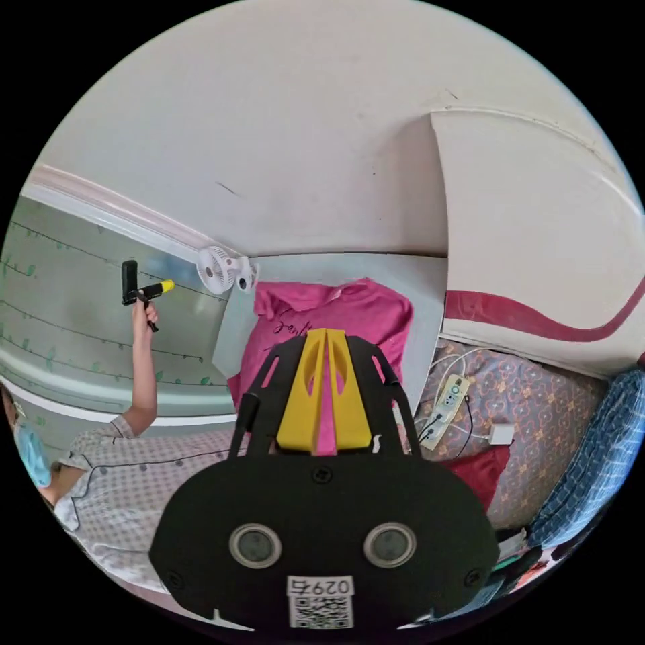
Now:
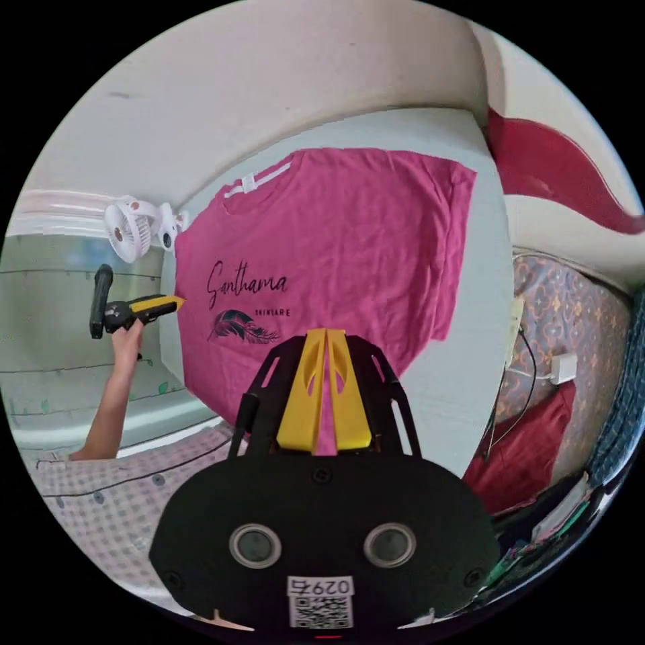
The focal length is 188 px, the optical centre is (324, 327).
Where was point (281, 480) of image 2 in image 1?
on the gripper
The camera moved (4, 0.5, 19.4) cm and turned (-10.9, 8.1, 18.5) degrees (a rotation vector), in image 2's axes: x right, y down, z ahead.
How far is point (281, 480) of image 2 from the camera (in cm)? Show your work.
In image 1: it moves with the camera, so can't triangulate
Depth by eye ≈ 4.2 cm
